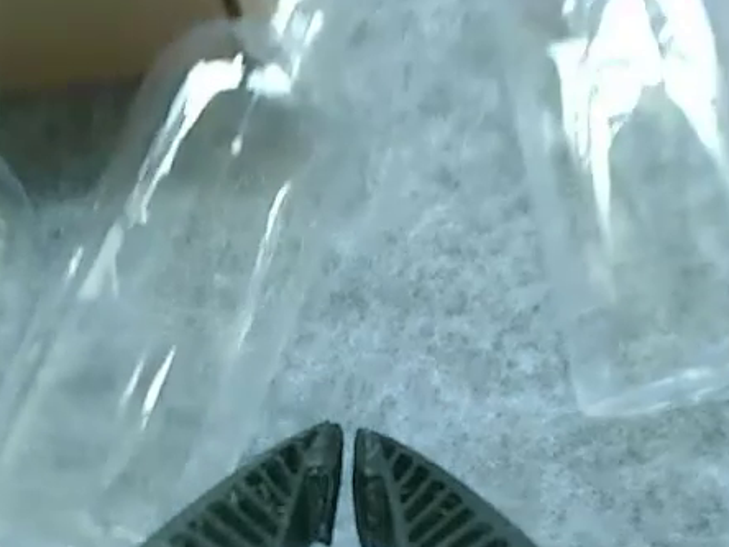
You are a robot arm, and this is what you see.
Query: What's the depth to the surface at (301, 181)?
(A) 6.4 inches (B) 9.1 inches
Result: (A) 6.4 inches
Query: For this image, determine the depth of the surface at (266, 533).
(A) 4.0 inches (B) 1.4 inches (C) 2.4 inches
Result: (A) 4.0 inches
Query: What's the z-distance of the surface at (472, 276) from the camera?
(A) 6.0 inches (B) 8.6 inches (C) 4.1 inches
Result: (A) 6.0 inches
Query: Along the optical axis, what's the offset from the surface at (230, 524) to the surface at (411, 372)?
(A) 1.8 inches (B) 0.8 inches
Result: (A) 1.8 inches
Query: How far is the surface at (301, 181) away from the surface at (472, 276)?
(A) 2.4 inches (B) 1.7 inches
Result: (B) 1.7 inches
